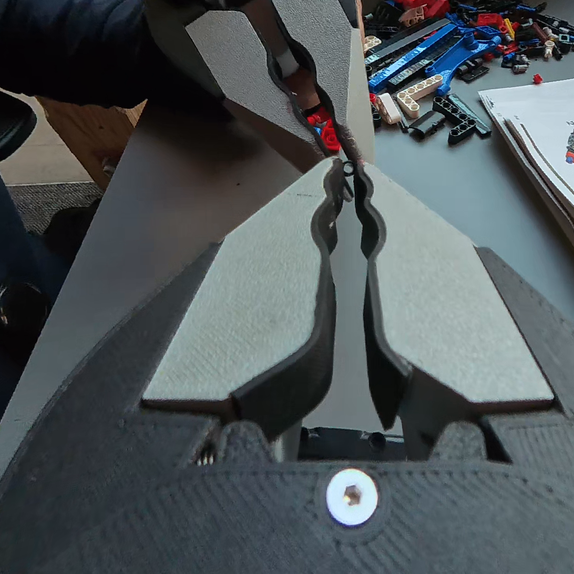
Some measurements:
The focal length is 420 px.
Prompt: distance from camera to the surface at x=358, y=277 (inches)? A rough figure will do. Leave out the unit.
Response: 9

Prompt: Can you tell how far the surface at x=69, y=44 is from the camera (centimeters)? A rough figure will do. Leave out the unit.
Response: 31

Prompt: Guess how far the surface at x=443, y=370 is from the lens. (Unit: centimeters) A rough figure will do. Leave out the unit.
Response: 7

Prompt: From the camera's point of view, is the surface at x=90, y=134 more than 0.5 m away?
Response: Yep

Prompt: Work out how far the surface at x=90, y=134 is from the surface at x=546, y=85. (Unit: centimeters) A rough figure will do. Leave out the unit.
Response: 99

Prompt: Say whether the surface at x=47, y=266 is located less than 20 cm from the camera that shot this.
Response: Nope

